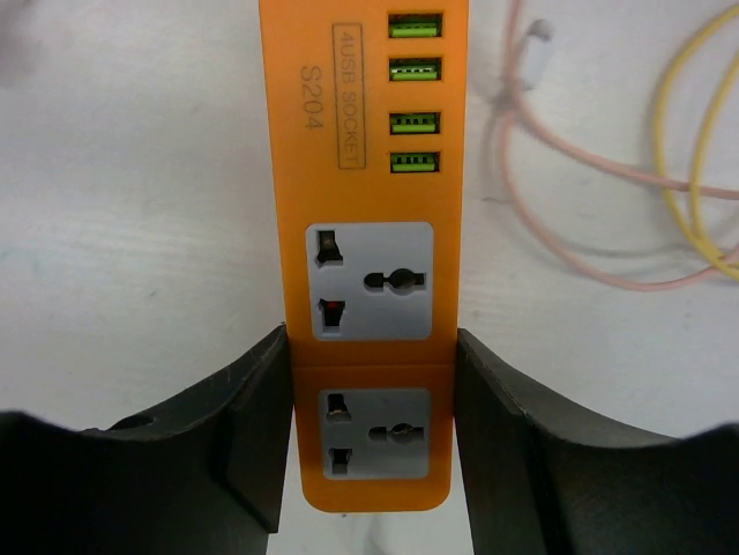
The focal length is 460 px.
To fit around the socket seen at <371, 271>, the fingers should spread 33 mm.
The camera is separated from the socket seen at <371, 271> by 122 mm.
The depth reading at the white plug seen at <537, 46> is 148 mm.
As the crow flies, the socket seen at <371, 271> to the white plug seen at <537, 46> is 95 mm.
